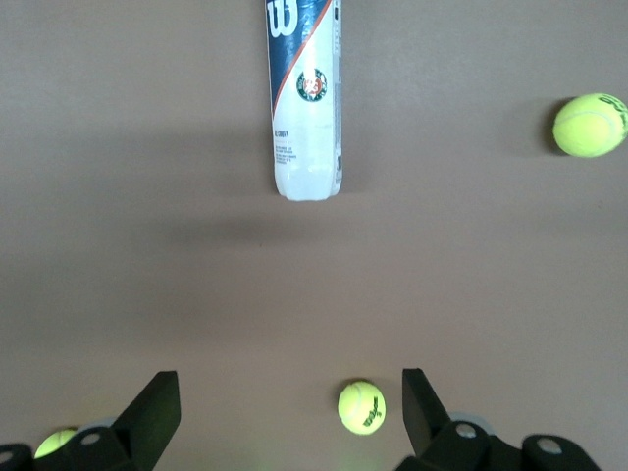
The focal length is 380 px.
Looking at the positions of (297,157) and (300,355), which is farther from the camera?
(300,355)

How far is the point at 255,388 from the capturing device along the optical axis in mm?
568

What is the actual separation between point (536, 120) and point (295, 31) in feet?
0.958

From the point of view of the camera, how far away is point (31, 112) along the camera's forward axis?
16.87 inches

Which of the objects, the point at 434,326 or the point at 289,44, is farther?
the point at 434,326

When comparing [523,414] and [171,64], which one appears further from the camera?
[523,414]

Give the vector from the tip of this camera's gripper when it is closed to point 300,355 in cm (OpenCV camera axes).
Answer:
(-1.2, 11.1, 38.3)

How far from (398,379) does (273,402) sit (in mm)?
194

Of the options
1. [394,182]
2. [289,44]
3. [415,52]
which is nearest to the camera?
[289,44]

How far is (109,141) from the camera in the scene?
0.440 metres

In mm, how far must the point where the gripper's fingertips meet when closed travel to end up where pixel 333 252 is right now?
331

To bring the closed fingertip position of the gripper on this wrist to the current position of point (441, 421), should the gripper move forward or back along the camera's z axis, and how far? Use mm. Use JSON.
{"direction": "back", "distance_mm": 50}

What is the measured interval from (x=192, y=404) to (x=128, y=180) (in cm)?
35.0

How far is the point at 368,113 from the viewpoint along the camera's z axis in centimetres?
43.2

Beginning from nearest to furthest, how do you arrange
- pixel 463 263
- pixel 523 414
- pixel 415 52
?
pixel 415 52 < pixel 463 263 < pixel 523 414

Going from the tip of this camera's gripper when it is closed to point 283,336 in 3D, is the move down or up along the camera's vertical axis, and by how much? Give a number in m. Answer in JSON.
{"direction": "down", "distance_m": 0.080}

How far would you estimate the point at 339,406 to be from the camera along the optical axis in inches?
21.35

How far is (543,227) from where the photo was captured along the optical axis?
48.1 centimetres

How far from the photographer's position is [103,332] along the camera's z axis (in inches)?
20.91

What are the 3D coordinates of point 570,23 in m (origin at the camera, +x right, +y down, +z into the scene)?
(0.269, -0.227, 0.399)

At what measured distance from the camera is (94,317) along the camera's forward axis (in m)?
0.523

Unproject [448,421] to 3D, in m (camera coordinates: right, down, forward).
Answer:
(0.040, 0.056, 0.114)

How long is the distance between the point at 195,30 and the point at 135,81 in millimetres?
88

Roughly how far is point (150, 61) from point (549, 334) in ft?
2.047

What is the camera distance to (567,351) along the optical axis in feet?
1.796

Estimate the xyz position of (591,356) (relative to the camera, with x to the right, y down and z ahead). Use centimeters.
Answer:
(40.3, 17.5, 55.1)

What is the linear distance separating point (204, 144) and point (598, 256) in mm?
521
